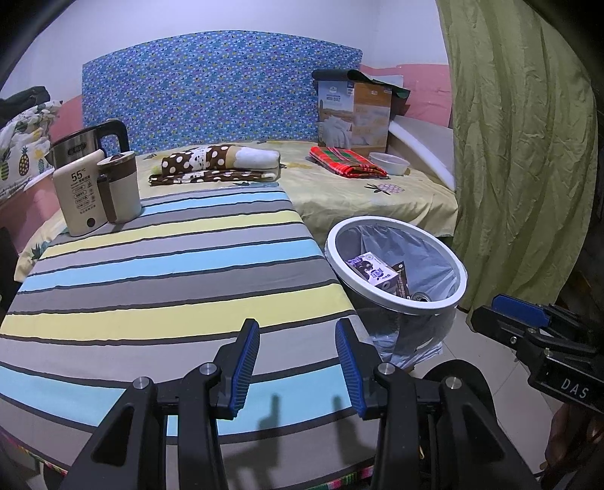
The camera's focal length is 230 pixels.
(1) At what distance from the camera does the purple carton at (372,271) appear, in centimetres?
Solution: 32.1 cm
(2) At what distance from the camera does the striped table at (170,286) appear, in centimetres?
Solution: 25.5 cm
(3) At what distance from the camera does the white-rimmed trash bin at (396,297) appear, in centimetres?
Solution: 26.3 cm
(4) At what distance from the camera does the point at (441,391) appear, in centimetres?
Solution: 6.3 cm
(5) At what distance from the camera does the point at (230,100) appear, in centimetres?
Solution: 114.3 cm
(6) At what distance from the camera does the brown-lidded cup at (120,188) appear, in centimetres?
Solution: 32.7 cm
